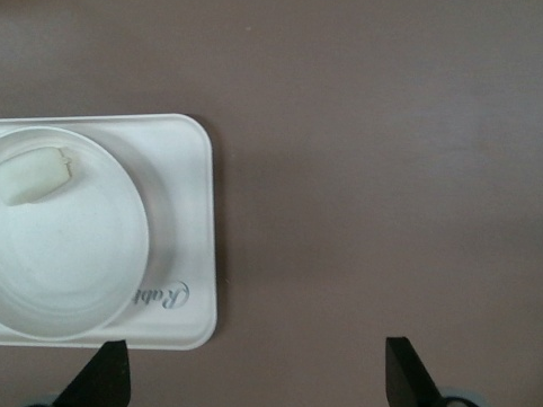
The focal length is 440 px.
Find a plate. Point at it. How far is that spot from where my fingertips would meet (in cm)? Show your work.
Where the fingertips would meet: at (257, 346), depth ≈ 16.4 cm
Plate: at (52, 265), depth ≈ 42.5 cm
Forward = object depth - fingertip depth = 42.5 - 16.4 = 26.1 cm
Right of the fingertips ≈ -21.9 cm
Down from the fingertips ≈ 1.6 cm
Total distance = sqrt(forward^2 + right^2 + down^2) = sqrt(26.1^2 + (-21.9)^2 + 1.6^2) = 34.1 cm
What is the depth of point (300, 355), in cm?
41.2
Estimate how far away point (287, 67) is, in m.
0.391
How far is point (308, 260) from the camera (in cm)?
40.4
